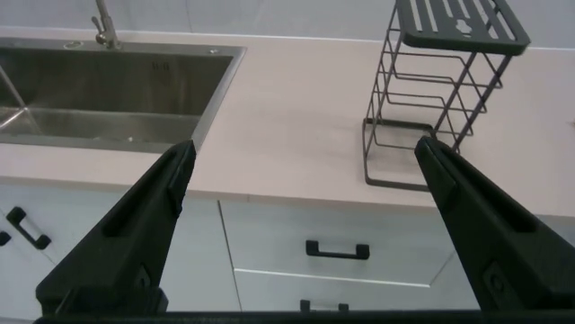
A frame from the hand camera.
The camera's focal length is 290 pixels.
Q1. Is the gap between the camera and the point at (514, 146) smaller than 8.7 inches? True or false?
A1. false

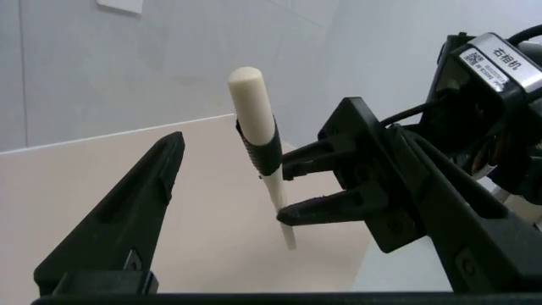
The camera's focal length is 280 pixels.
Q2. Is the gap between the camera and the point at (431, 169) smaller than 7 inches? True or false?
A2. true

